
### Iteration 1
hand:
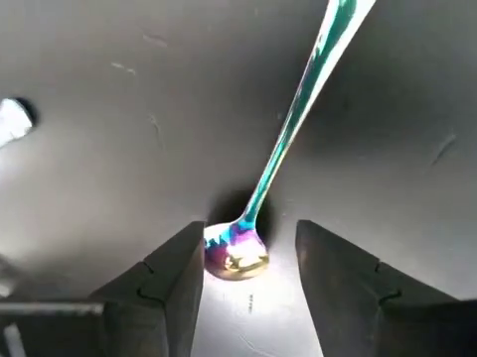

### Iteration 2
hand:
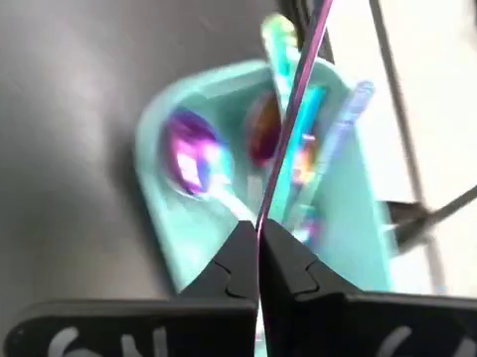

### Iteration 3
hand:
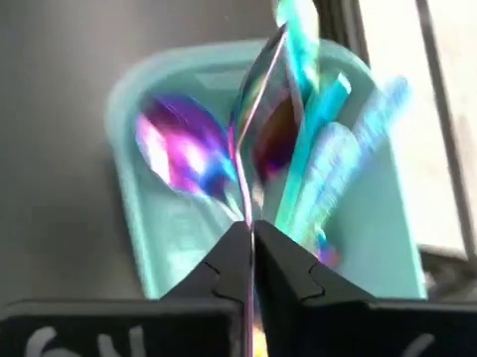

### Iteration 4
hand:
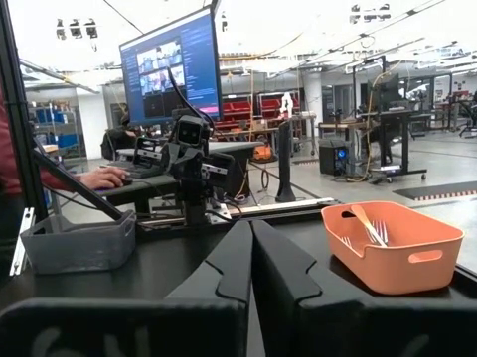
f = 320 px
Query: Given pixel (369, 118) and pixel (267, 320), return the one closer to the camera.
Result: That would be pixel (267, 320).
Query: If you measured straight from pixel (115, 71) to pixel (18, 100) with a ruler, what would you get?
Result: That's roughly 4.402 meters.
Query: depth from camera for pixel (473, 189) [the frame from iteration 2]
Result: Around 1.967 meters.
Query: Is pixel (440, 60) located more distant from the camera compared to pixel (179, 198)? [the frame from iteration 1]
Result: no
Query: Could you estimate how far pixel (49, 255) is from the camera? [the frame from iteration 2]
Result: The depth is 0.200 meters.
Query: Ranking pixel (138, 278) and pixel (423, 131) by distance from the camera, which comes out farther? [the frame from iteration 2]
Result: Pixel (423, 131), I'd say.
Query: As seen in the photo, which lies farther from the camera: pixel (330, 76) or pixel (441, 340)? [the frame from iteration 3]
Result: Pixel (330, 76).
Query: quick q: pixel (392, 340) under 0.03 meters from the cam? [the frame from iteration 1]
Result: no
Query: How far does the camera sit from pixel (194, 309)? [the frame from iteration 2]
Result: That's 0.036 meters.
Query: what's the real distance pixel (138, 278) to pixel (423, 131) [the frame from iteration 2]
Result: About 1.882 meters apart.
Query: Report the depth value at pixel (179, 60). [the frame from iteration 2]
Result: Pixel (179, 60) sits about 0.251 meters away.
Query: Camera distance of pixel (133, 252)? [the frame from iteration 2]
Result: It's about 0.226 meters away.
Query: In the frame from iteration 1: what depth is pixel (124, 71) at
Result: It's roughly 0.140 meters from the lens.
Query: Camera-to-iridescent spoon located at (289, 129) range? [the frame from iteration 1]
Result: 0.130 meters.
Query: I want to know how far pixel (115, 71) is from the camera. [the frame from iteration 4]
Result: It's roughly 4.600 meters from the lens.
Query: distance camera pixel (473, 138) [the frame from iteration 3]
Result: The depth is 1.647 meters.
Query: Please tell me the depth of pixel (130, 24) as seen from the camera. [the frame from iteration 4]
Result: Somewhere near 4.463 meters.
